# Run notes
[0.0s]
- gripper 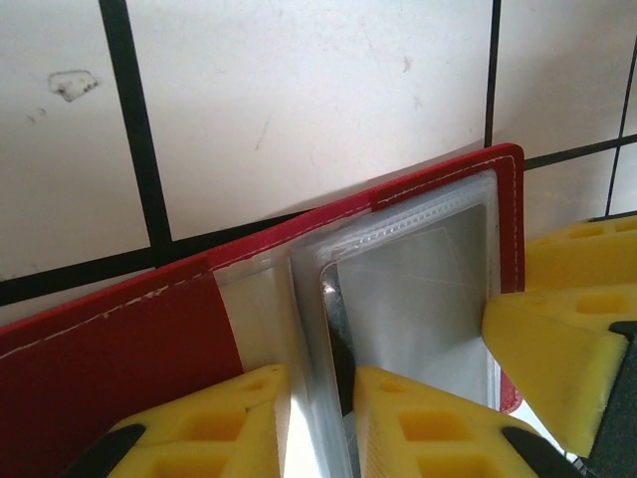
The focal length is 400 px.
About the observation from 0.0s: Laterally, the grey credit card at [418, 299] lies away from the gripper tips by 26 mm right.
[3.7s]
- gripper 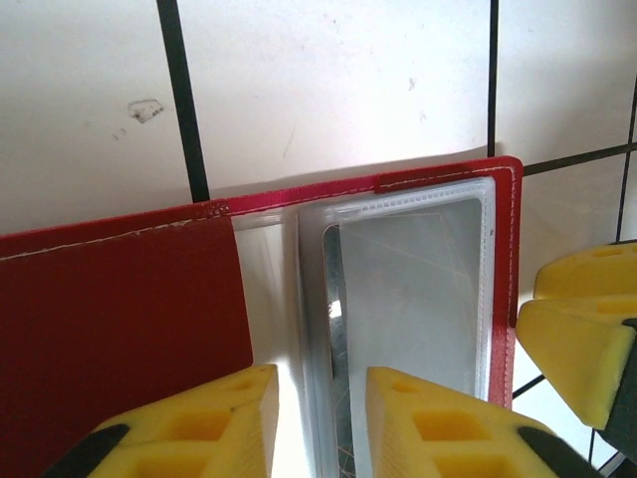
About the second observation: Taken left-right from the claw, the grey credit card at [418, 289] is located 29 mm right.
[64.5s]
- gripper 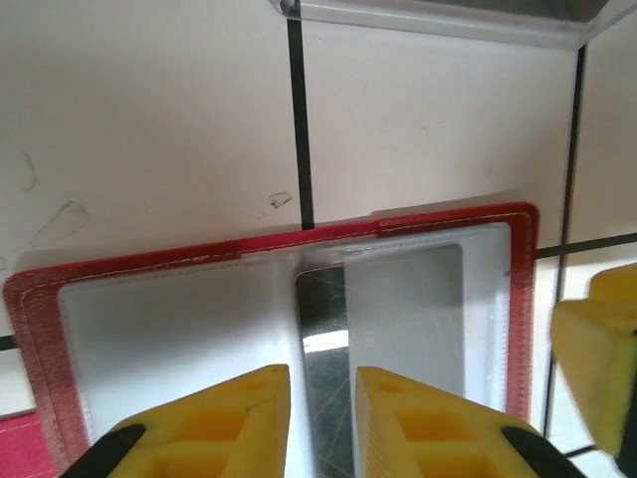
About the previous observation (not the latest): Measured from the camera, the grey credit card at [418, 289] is 118 mm away.
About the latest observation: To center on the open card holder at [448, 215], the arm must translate right.
